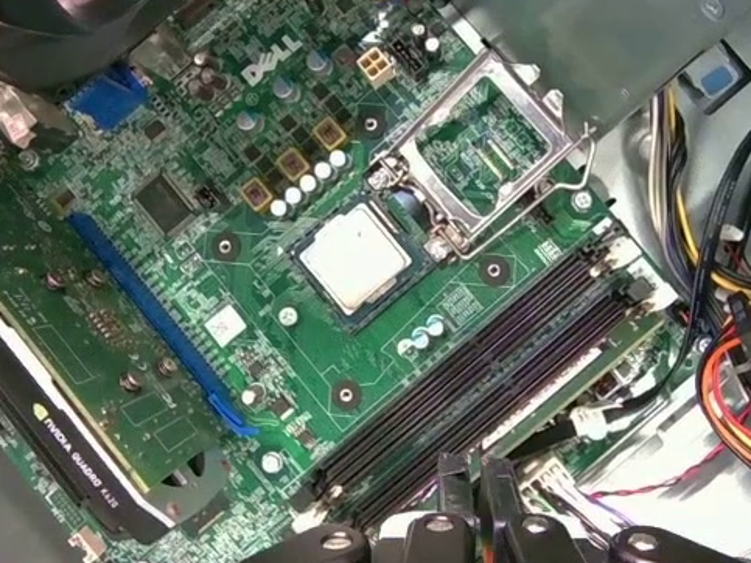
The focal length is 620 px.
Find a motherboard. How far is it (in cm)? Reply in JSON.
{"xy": [316, 260], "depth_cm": 23.5}
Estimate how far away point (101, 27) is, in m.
0.188
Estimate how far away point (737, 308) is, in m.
0.205
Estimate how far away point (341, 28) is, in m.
0.245
